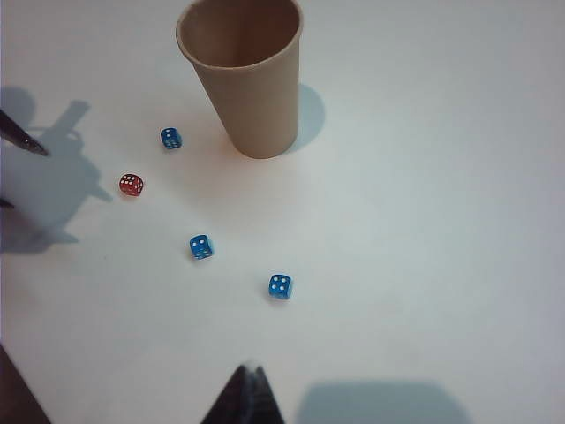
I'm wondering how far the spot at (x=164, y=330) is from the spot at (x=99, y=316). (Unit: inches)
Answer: roughly 1.8 inches
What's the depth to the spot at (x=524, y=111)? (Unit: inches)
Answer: That's 11.6 inches.
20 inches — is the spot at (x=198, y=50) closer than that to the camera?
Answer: Yes
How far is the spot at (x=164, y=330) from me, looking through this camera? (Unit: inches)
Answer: It's about 9.6 inches away.
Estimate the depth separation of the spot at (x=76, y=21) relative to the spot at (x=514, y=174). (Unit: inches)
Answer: 5.7 inches, approximately.
